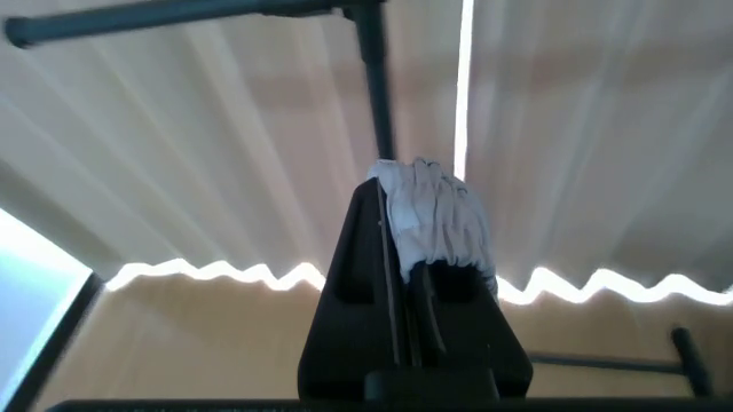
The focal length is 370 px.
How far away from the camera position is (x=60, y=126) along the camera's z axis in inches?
34.43

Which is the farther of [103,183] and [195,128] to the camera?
[103,183]

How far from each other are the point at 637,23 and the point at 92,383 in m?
1.748

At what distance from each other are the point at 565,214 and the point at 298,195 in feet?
2.117

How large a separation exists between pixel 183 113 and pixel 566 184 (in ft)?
2.700

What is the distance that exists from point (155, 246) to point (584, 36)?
139.6 centimetres

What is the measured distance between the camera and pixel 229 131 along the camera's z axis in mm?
832

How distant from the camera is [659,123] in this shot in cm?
63.8

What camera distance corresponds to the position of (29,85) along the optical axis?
0.782 meters

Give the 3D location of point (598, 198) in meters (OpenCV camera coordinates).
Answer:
(0.515, -0.014, 0.806)

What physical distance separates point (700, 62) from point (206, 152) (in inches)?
36.89

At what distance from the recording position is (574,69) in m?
0.582

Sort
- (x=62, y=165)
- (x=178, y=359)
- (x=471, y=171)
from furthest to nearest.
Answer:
(x=178, y=359) > (x=62, y=165) > (x=471, y=171)

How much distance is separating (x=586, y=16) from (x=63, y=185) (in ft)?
4.345

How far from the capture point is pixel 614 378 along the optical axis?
1.017 meters

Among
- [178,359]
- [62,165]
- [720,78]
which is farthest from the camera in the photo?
[178,359]

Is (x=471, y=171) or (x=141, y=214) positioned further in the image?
(x=141, y=214)

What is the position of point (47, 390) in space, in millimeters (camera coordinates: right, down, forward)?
(-1085, 646, 1290)

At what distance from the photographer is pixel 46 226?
1.202 metres

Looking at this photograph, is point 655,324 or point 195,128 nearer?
point 195,128

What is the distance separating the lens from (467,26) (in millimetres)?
549

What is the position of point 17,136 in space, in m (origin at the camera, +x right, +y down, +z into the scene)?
(-0.843, -0.167, 0.917)

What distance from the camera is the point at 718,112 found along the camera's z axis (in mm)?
612
